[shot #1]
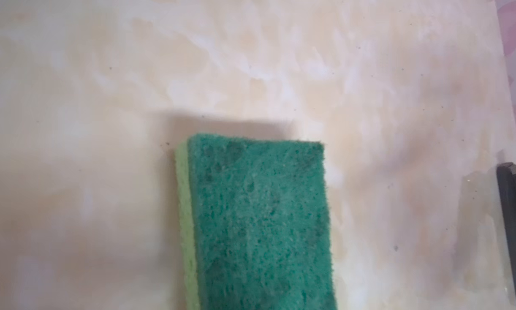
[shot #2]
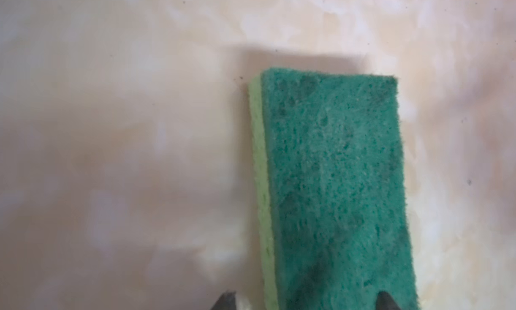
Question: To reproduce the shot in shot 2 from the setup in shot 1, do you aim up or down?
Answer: down

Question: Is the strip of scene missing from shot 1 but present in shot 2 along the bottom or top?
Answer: bottom

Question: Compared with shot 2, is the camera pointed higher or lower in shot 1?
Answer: higher

